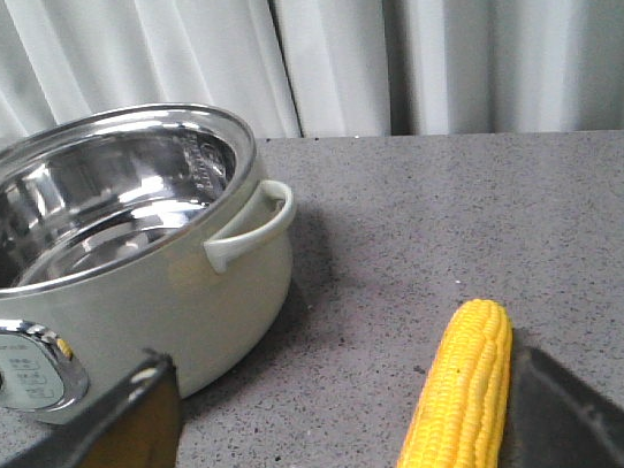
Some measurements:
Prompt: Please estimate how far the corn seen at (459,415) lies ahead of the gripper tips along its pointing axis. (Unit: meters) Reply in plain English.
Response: Along where the gripper points, the separation between its tips and the corn seen at (459,415) is 0.145 m.

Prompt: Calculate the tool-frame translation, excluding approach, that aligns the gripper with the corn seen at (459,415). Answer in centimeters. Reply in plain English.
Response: To line the gripper up with the corn seen at (459,415) in its own frame, it should move 6.3 cm right and 12.1 cm down.

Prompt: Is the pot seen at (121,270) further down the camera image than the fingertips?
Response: No.

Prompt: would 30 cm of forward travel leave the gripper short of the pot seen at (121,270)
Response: No

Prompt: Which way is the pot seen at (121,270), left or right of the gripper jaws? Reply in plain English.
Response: With the gripper as reference, the pot seen at (121,270) sits to the left.

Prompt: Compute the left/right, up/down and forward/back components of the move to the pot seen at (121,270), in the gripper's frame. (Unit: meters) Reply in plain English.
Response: The fingertips will meet the pot seen at (121,270) after a gripper-frame move of 0.119 m left, 0.055 m down and 0.186 m forward.

